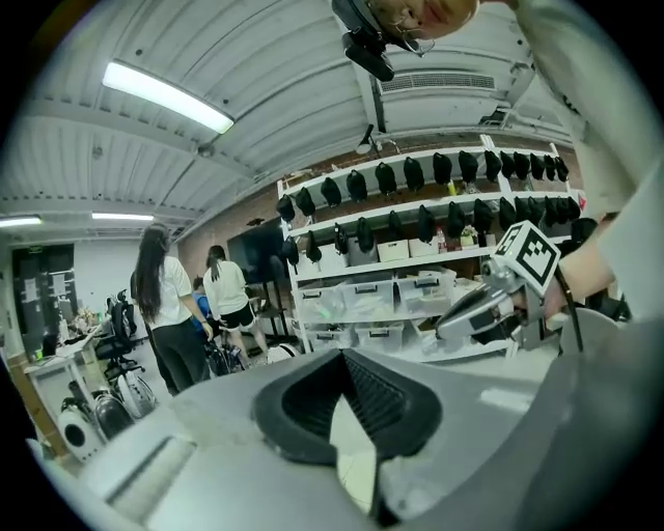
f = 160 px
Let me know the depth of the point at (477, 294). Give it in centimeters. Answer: 20.5 cm
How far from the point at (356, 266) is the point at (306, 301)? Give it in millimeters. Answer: 521 mm
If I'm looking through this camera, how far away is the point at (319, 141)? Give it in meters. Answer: 1.832 m
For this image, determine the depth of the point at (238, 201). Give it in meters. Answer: 2.399 m
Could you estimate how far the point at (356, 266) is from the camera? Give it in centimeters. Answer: 123.4 cm
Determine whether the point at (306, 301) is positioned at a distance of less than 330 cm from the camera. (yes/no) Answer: yes
